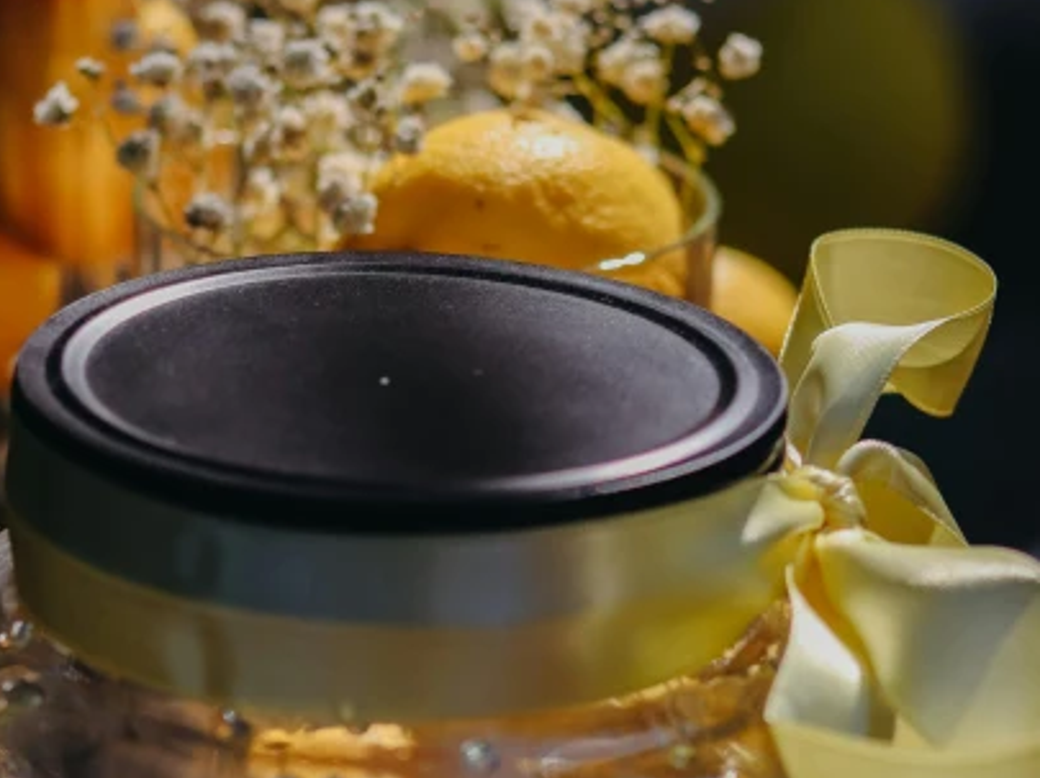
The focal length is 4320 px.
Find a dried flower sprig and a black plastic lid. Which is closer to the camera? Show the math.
Dried flower sprig: pixel (263, 106), depth ≈ 90.5 cm
Black plastic lid: pixel (391, 394), depth ≈ 62.9 cm
Compare the depths: 62.9 < 90.5
Closer to the camera: black plastic lid
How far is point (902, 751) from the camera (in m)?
0.613
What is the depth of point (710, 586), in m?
0.627
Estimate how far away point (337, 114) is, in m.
0.895
